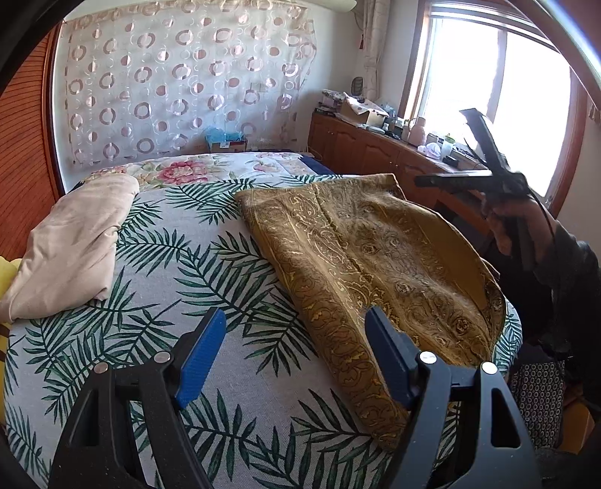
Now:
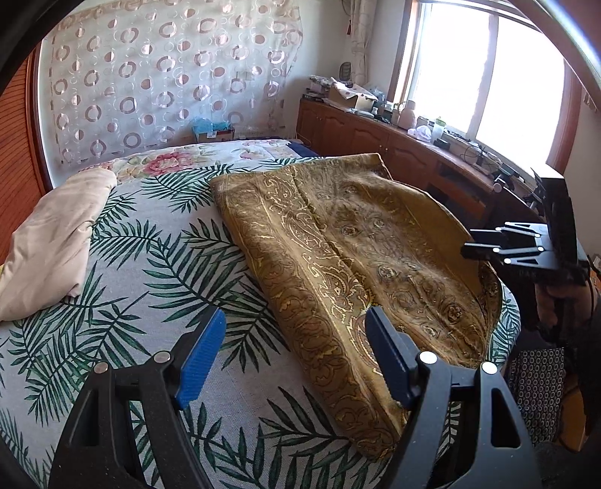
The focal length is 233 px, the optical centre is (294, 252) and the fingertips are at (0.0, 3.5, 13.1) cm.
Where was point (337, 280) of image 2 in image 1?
[359, 294]
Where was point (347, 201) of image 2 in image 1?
[365, 221]
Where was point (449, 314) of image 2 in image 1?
[457, 326]
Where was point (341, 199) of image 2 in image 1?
[360, 218]
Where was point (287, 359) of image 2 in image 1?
[316, 364]
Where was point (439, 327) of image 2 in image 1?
[448, 337]
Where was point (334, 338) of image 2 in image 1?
[361, 345]
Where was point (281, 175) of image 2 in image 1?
[304, 193]
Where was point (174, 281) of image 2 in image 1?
[207, 291]
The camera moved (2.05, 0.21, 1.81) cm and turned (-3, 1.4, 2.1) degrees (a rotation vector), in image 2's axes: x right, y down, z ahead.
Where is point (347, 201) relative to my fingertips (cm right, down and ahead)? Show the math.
Match in image 1: (365, 221)
Lens distortion: too large to triangulate
Estimated depth ~ 27.6 cm
Right of the camera ~ 6.4 cm
Down from the camera ~ -6.2 cm
Offset = (right, down, depth) - fingertips = (6.4, -6.2, 27.6) - (0.0, 3.5, 13.1) = (6.4, -9.7, 14.5) cm
Would the fingertips close on that exact spot? no
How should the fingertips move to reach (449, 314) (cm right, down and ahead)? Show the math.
Match in image 1: (457, 326)
Lens distortion: too large to triangulate
Estimated depth ~ 17.7 cm
Right of the camera ~ 14.4 cm
Down from the camera ~ 5.8 cm
Offset = (right, down, depth) - fingertips = (14.4, 5.8, 17.7) - (0.0, 3.5, 13.1) = (14.4, 2.3, 4.6) cm
Would the fingertips close on that exact spot? no
